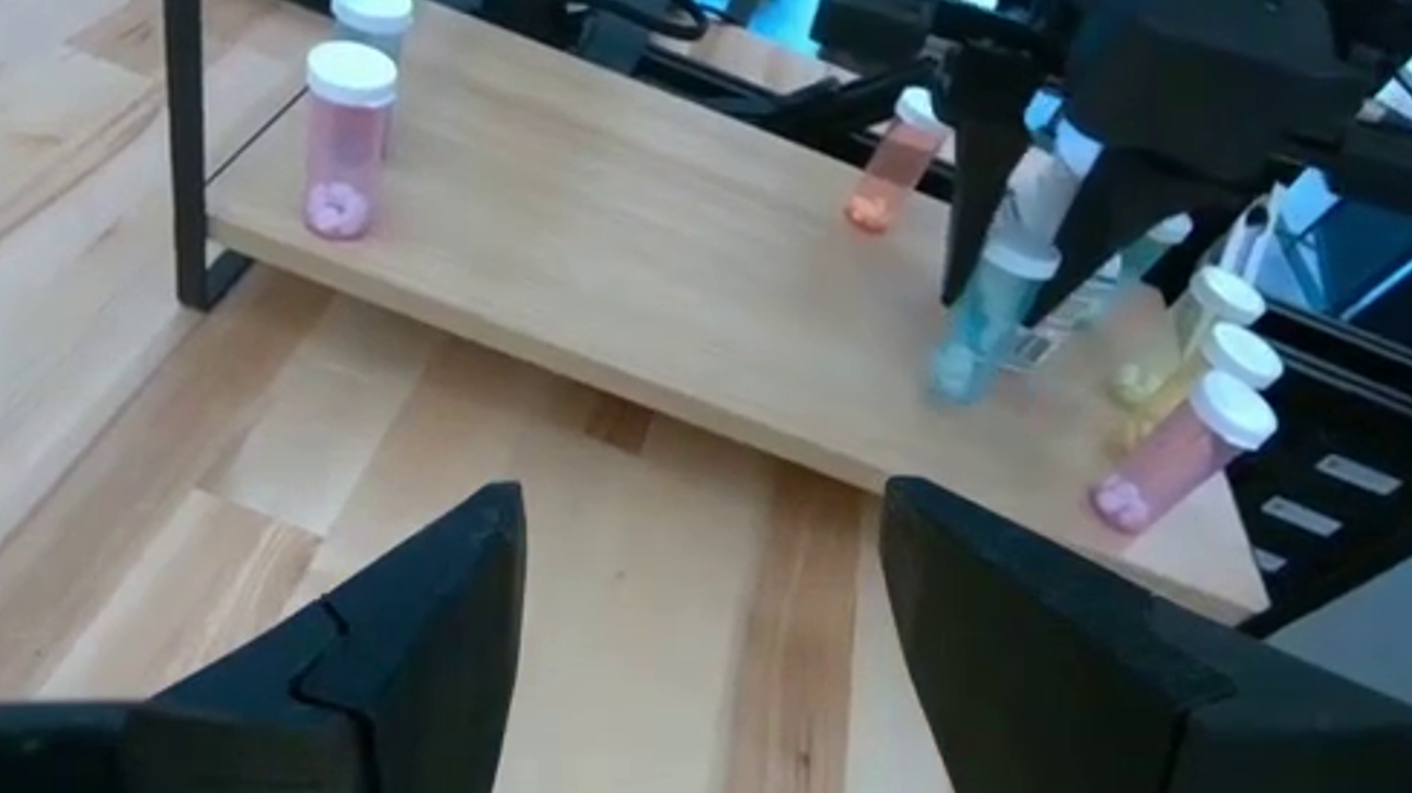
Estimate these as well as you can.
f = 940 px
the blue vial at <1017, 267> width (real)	2.4 cm
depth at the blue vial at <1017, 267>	30.8 cm
